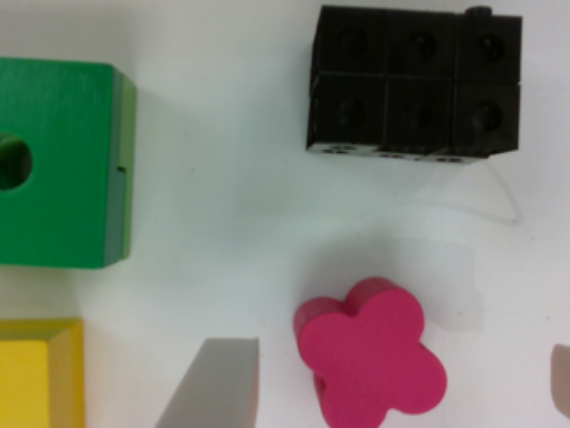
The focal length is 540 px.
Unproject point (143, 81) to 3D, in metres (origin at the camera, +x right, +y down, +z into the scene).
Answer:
(-0.049, -0.045, 0.189)

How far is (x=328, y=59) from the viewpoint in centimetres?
15.4

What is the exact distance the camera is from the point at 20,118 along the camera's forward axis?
0.523 ft

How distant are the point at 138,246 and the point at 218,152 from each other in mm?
43

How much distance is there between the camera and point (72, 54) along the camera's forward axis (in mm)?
188

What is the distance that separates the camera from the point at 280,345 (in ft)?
0.630

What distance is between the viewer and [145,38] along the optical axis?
0.618ft

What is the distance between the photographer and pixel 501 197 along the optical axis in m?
0.193

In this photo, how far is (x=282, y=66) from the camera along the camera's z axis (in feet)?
0.623

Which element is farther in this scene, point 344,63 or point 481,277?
point 481,277

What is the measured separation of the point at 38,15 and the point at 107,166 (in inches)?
2.66

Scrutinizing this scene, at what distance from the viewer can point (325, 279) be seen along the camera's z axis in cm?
19.2

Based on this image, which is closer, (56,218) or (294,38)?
(56,218)

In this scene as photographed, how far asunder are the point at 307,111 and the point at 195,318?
0.082 metres

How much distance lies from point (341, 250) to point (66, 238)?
8.9cm

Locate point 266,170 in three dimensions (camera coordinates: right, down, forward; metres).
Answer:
(-0.007, -0.015, 0.191)

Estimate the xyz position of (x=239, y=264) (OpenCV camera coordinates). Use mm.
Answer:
(-16, 18, 191)

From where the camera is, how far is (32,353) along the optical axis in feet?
0.528

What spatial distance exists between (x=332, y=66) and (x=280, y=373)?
0.347ft

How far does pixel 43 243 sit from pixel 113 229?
0.065 feet

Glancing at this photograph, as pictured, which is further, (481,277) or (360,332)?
(481,277)
